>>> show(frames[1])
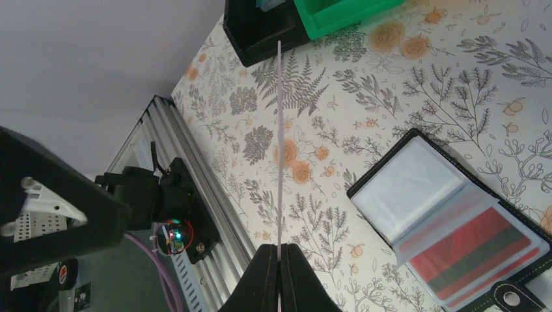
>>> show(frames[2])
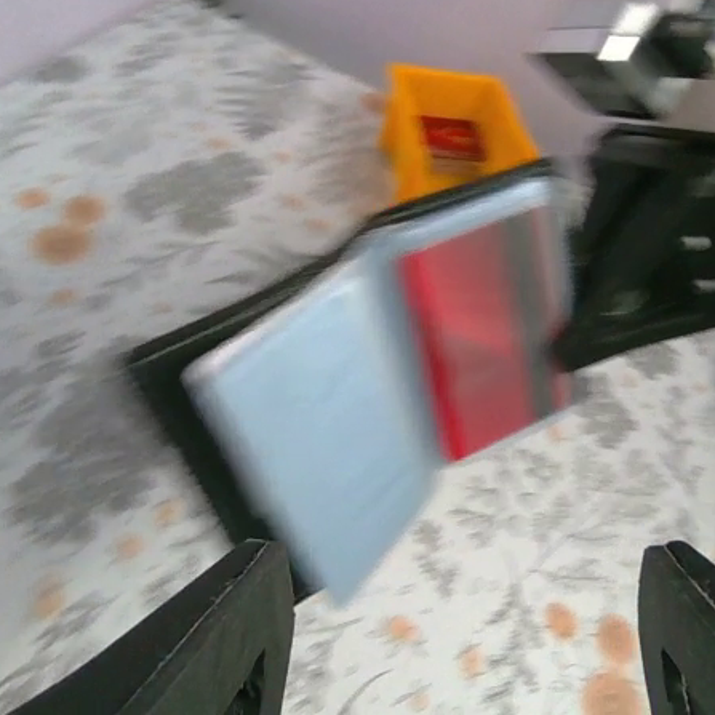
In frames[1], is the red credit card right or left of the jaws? Right.
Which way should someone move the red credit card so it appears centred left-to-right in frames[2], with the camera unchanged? Left.
